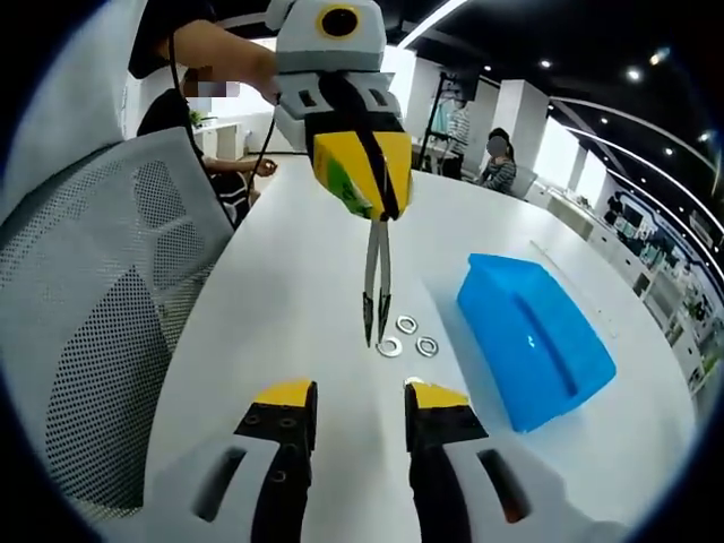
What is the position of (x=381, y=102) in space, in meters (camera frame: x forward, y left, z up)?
(0.119, -0.012, 0.107)

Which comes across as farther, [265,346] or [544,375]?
[265,346]

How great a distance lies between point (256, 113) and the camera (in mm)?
3312

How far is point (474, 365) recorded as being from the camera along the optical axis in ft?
0.566

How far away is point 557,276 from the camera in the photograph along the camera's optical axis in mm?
337

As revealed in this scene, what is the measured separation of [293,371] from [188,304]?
0.159 metres

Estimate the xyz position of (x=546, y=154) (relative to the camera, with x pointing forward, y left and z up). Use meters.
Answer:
(3.351, -3.795, 2.522)

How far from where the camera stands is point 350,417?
129 mm

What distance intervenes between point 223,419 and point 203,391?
2.4 cm

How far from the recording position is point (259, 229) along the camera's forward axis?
11.25 inches

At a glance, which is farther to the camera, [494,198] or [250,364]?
[494,198]

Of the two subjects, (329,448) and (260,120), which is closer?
(329,448)

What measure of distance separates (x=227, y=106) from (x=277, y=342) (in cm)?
497.5

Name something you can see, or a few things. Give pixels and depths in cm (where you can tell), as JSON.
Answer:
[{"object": "grey mesh chair", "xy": [102, 317]}, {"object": "tweezers", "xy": [385, 266]}, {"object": "container", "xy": [532, 339]}, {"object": "washers", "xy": [396, 345], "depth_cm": 18.0}]

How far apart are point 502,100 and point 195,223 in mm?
5060

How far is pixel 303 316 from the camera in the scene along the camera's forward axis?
18.8 cm

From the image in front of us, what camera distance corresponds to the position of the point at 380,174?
10.3 cm

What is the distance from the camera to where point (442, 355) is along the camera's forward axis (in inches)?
7.00
